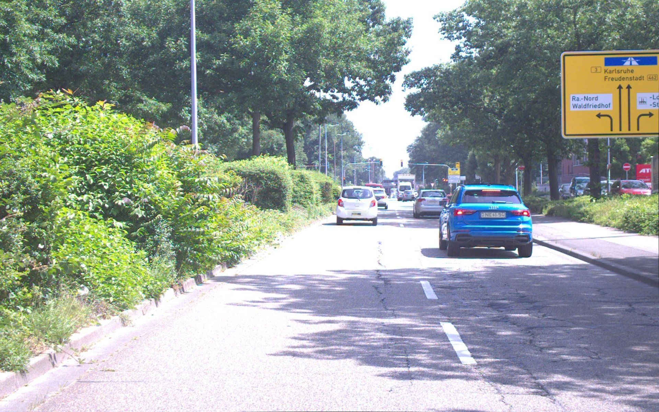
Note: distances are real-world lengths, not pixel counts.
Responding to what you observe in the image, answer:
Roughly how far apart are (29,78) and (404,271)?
24.7 meters

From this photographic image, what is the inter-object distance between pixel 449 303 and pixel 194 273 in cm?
360

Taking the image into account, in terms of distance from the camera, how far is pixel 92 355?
10.4 metres

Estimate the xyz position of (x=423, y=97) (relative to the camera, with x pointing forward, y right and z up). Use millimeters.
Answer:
(61477, 5037, 5425)

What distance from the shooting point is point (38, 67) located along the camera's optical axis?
140 feet

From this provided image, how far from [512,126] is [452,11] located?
23.6 ft

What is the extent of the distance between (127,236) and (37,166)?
142 inches

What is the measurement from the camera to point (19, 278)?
9.88 meters

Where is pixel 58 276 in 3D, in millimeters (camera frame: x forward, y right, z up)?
(11038, -2526, -700)

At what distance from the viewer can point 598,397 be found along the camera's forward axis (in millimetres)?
8750

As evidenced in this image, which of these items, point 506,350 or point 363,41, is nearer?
point 506,350

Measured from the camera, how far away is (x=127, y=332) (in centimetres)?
1209

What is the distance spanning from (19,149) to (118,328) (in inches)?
84.2

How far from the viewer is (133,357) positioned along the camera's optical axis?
1053 centimetres

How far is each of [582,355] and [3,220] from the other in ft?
17.6

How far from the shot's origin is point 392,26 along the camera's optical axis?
62879 mm

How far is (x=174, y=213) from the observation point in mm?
15956

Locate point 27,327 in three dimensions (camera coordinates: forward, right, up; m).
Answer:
(9.52, -2.43, -1.01)

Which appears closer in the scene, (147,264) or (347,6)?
(147,264)

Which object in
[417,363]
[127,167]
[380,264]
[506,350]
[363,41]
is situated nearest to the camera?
[417,363]

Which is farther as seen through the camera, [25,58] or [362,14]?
[362,14]

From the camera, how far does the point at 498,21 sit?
56.4 metres

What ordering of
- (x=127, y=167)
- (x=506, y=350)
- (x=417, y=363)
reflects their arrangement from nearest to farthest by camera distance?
1. (x=417, y=363)
2. (x=506, y=350)
3. (x=127, y=167)
